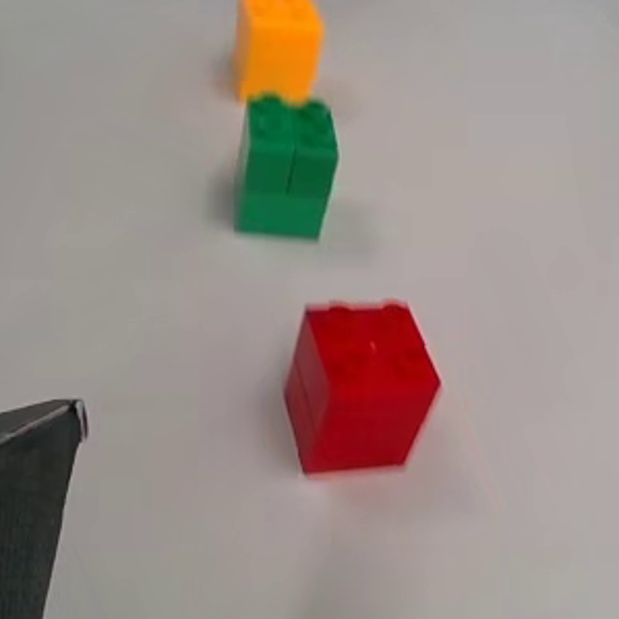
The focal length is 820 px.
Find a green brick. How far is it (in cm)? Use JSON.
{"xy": [315, 129], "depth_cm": 26.3}
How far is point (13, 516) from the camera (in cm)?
7.8
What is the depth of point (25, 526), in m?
0.08
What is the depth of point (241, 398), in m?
0.23
